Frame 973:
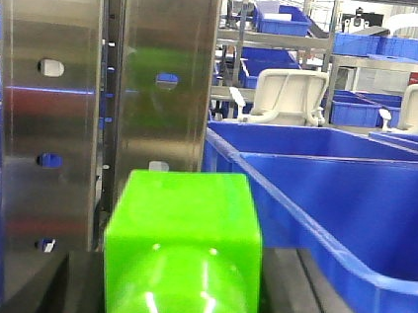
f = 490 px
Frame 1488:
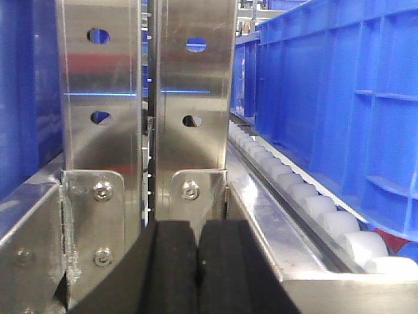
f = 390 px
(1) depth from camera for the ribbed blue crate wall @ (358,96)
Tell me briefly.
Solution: 28.5 cm, roughly.
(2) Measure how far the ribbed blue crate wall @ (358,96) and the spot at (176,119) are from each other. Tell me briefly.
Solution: ~14.1 cm
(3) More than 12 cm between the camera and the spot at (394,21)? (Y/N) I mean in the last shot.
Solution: Y
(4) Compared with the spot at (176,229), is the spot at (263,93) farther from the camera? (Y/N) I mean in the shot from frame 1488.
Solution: Y
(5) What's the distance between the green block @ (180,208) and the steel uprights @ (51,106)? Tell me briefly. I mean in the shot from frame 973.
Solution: Just about 15.1 cm.
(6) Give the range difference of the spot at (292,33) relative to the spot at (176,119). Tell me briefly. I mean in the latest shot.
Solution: 22.5 cm more distance.
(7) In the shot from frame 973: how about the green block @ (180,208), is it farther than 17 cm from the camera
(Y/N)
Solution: N
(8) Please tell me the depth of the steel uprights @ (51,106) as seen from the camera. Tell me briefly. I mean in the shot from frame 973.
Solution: 23.6 cm from the camera.
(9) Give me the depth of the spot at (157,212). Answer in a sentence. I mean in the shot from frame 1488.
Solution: The depth is 24.8 cm.
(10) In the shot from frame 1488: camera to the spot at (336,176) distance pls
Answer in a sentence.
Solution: The spot at (336,176) sits about 33.3 cm away.
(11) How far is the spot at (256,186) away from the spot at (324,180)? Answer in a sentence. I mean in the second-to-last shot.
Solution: I get 22.4 cm.
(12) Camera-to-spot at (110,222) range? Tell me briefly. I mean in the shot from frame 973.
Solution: Around 10.1 cm.
